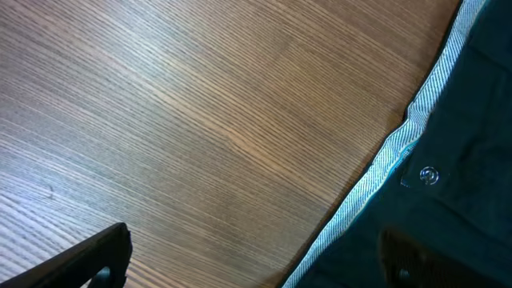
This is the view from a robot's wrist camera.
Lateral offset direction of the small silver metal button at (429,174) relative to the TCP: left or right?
right
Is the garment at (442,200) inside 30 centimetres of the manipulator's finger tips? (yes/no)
yes
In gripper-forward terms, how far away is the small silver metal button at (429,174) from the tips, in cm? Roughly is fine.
approximately 12 centimetres
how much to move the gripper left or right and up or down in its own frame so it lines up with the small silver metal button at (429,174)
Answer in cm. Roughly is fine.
15 centimetres to the right, then 5 centimetres down
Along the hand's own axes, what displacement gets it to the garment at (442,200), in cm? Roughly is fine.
17 centimetres to the right, then 8 centimetres down, then 12 centimetres forward
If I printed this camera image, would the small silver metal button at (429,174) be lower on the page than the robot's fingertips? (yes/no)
no
